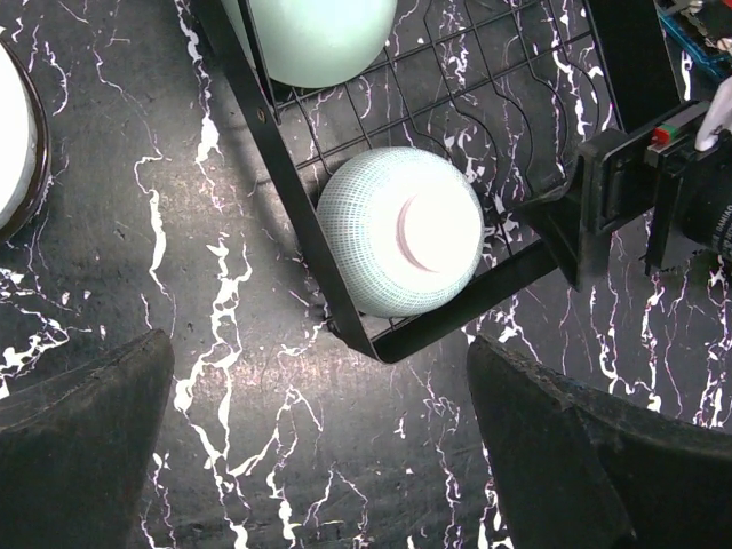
| depth at point (209, 36) (metres) | 0.263 |
| depth at point (149, 475) (metres) | 0.300 |
| depth reading for point (574, 199) (metres) | 0.276 |
| point (272, 498) depth (from camera) (metres) | 0.334 |
| range to point (444, 142) (metres) | 0.371 |
| deeper object, point (605, 286) vs point (56, 47) | point (605, 286) |
| point-to-point distance point (574, 199)–point (56, 47) (metres) | 0.301 |
| range point (444, 142) to point (272, 498) (metres) | 0.281 |
